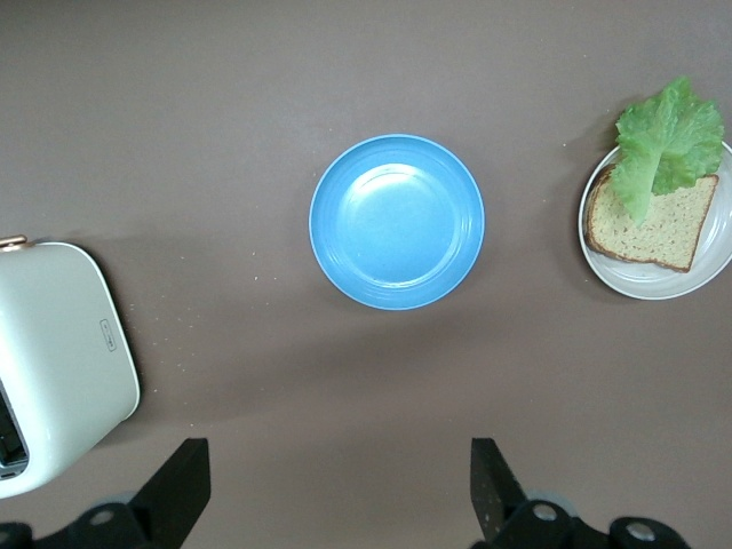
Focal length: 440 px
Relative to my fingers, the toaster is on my left.
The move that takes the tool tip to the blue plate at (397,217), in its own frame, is 4 cm to the right, 10 cm up and 36 cm forward.
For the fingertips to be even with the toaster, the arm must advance 26 cm.
